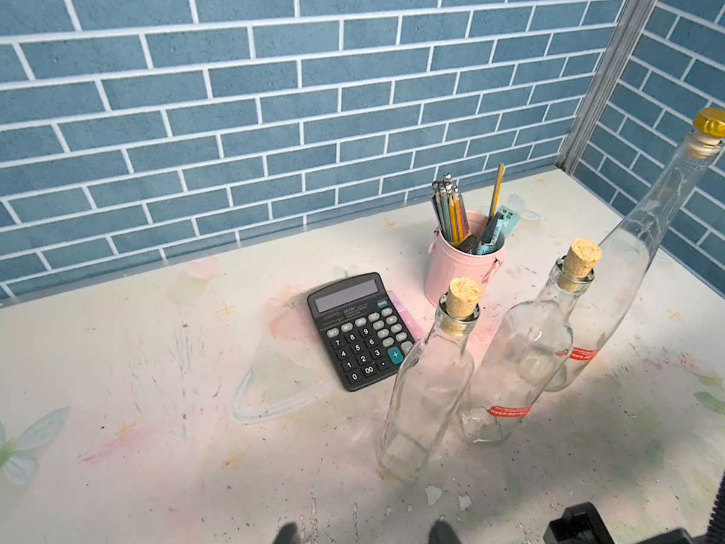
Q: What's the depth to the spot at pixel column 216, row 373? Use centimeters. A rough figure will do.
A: Roughly 53 centimeters from the viewpoint.
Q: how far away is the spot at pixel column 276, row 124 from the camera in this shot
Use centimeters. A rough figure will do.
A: Somewhere near 61 centimeters.
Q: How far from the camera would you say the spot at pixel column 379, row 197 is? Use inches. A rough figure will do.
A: Close to 31 inches.
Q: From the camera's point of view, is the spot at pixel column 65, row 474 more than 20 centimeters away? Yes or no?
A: Yes.
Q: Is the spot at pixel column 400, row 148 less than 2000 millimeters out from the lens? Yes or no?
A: Yes.
